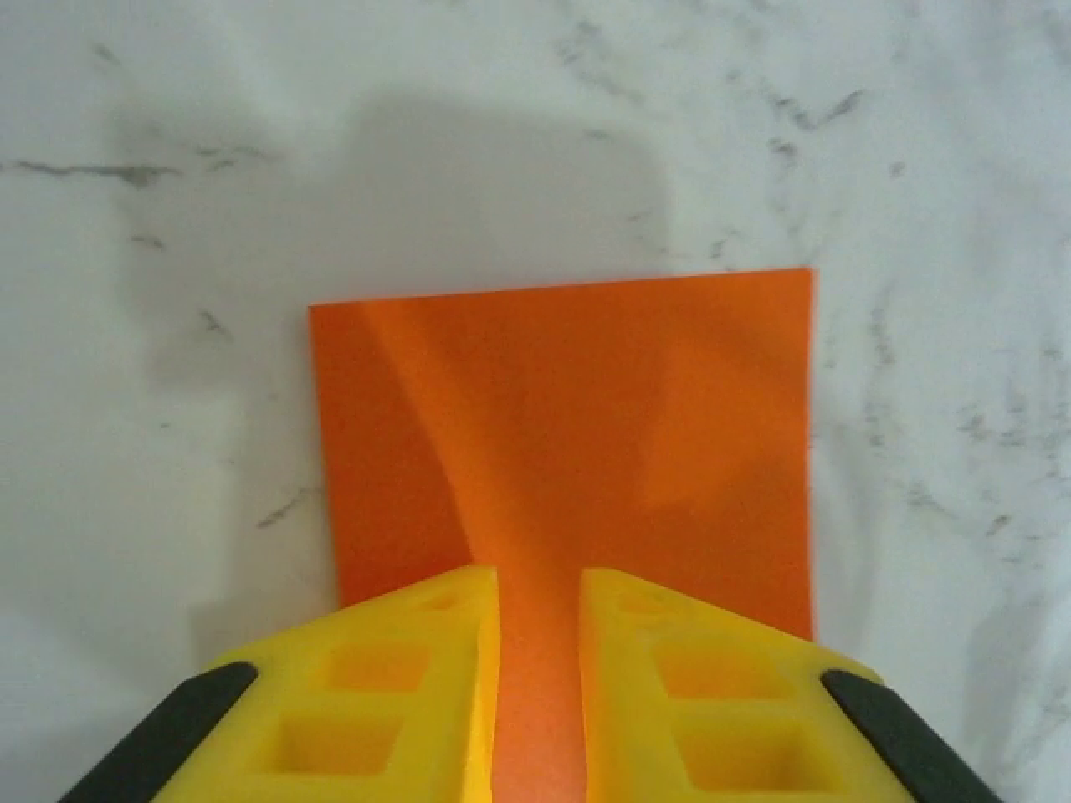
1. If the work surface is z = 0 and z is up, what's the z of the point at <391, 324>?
It's 0 mm up.
